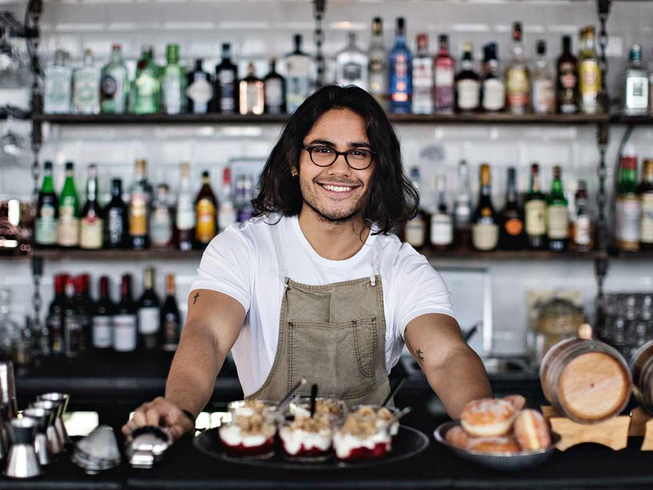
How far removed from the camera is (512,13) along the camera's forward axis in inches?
120

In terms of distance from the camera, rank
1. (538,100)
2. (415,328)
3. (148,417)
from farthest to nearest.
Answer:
(538,100) → (415,328) → (148,417)

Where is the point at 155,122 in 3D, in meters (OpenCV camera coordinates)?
(-0.62, -0.44, 2.97)

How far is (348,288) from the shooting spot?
5.83 feet

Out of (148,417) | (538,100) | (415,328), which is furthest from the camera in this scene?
(538,100)

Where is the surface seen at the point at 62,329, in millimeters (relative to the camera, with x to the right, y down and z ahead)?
(-930, 299, 2908)

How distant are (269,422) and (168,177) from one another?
2013 millimetres

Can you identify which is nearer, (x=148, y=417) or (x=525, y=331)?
(x=148, y=417)

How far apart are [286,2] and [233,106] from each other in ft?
1.57

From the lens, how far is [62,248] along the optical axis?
2884mm

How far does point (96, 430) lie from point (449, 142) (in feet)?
6.92

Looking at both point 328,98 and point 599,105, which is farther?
point 599,105

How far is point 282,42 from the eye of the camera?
120 inches

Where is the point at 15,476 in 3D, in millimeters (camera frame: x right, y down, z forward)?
(-427, 318, 1134)

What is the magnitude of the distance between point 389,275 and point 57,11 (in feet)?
6.36

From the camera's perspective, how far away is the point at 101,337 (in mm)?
2891

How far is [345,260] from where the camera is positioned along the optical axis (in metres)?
1.80

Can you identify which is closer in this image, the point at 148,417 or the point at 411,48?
the point at 148,417

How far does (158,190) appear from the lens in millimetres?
2917

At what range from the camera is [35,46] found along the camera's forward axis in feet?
9.62

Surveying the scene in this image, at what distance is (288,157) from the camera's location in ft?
6.28

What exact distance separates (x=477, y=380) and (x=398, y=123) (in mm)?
1639

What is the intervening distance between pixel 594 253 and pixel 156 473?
2.06 m
